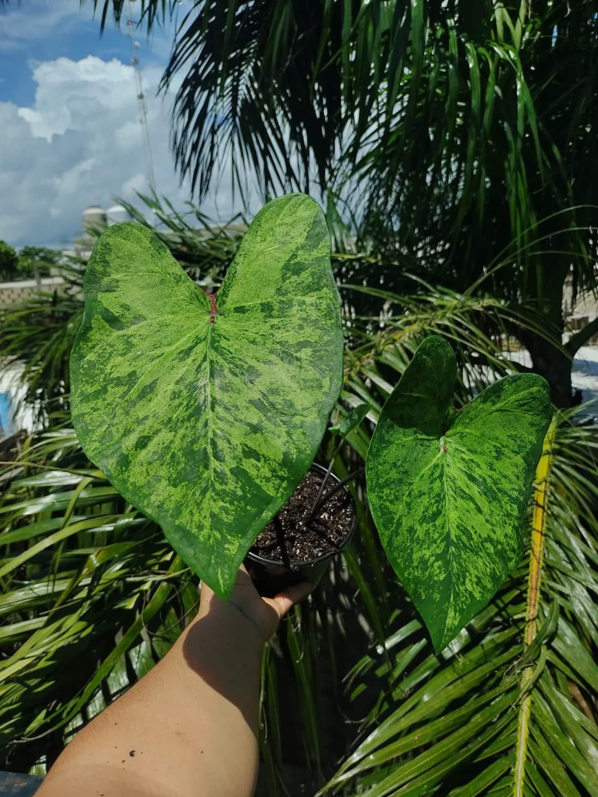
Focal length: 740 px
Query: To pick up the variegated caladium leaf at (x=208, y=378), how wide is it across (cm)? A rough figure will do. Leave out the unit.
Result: 24
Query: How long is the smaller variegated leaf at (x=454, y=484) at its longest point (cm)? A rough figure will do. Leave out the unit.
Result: 22
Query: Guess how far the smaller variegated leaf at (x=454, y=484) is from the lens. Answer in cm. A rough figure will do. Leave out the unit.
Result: 53
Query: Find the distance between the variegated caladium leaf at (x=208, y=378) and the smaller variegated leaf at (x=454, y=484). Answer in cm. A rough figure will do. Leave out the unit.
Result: 19
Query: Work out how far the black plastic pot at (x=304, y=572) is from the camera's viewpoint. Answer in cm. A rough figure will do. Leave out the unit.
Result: 70
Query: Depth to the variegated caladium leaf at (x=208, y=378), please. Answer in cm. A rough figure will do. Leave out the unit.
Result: 49
